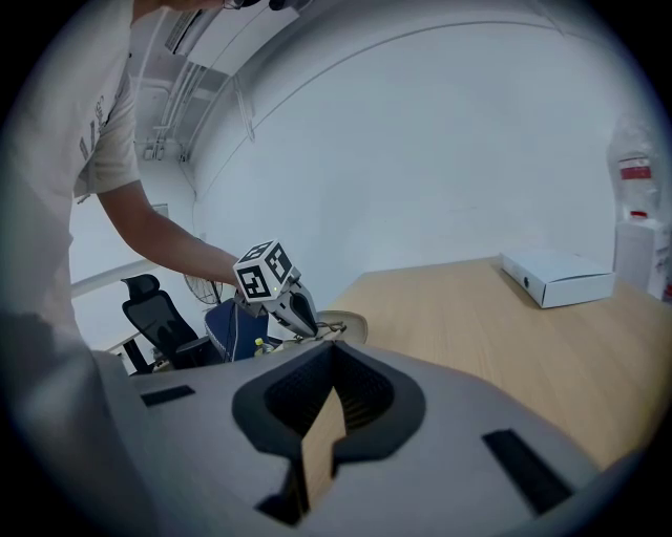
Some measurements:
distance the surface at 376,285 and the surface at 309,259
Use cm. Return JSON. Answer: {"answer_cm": 57.2}
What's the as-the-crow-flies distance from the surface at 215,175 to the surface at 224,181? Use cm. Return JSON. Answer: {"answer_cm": 28.6}
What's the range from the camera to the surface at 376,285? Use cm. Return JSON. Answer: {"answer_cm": 64.8}
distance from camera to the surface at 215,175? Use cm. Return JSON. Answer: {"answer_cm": 147.4}
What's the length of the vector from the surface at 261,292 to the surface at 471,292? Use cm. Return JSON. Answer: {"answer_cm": 52.2}
